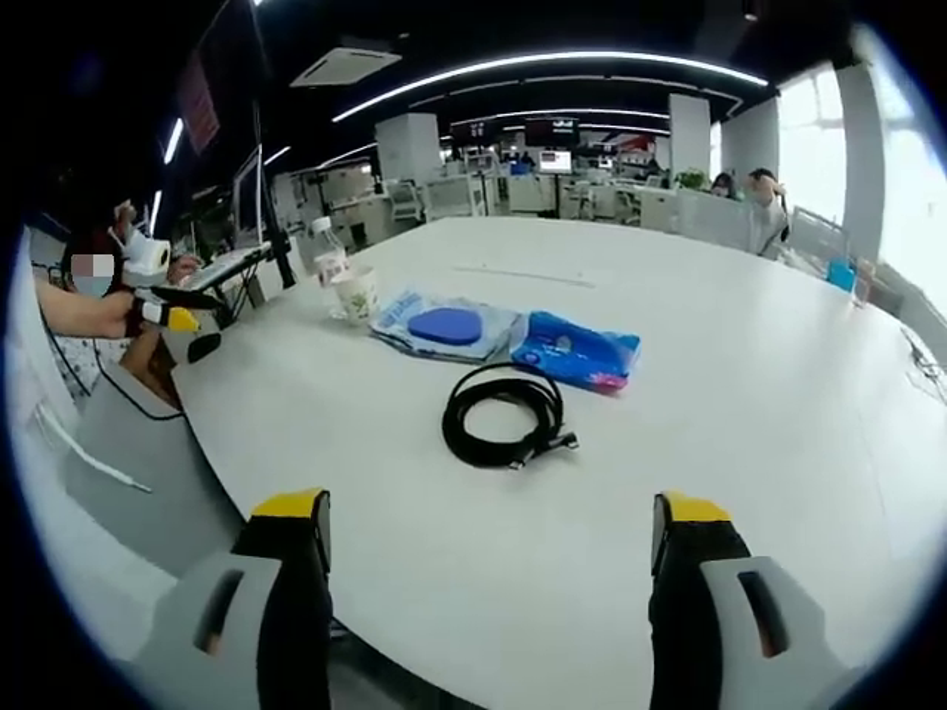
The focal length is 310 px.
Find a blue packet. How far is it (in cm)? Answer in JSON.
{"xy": [579, 351], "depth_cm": 34.3}
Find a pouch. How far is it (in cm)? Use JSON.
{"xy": [444, 327], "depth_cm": 41.1}
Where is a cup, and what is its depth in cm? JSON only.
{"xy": [355, 292], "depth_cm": 43.5}
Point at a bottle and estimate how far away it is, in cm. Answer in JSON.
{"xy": [326, 249], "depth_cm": 43.2}
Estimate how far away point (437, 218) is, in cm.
283.4
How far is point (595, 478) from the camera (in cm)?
22.0
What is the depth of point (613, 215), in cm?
387.4
